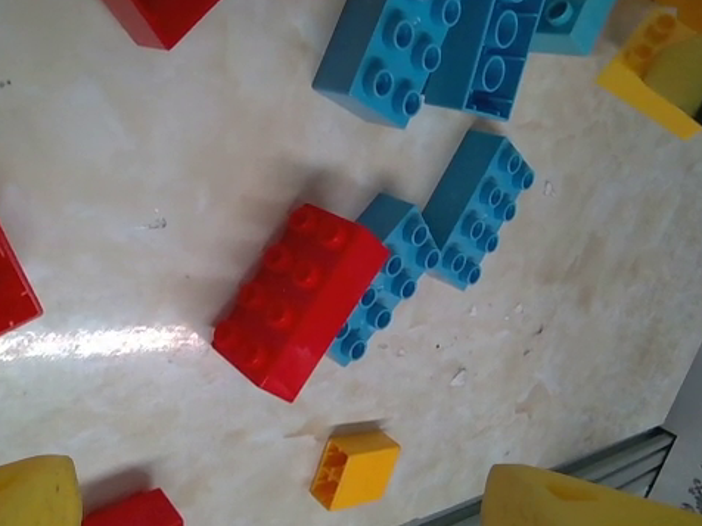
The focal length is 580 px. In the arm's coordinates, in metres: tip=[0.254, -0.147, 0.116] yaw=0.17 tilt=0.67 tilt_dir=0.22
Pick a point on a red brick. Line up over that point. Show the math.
Red brick: at (301, 299)
Where the gripper would land: (61, 279)
Offset right in the picture ≈ 0.069 m
Offset up in the picture ≈ -0.017 m
Picture right, in the arm's axes = (cos(yaw), sin(yaw)) = (cos(0.17), sin(0.17)) = (0.986, 0.169)
Picture up, in the arm's axes = (-sin(yaw), cos(yaw)) = (-0.169, 0.986)
Move = offset right × picture right + offset up × picture up = 0.069 × (0.986, 0.169) + (-0.017) × (-0.169, 0.986) = (0.071, -0.005) m
Goal = tip + move = (0.254, -0.147) + (0.071, -0.005) = (0.325, -0.152) m
Length of the move = √(0.071² + (-0.005)²) = 0.071 m
Lined up before the move (within 0.02 m)? 0.071 ≥ 0.02, so no
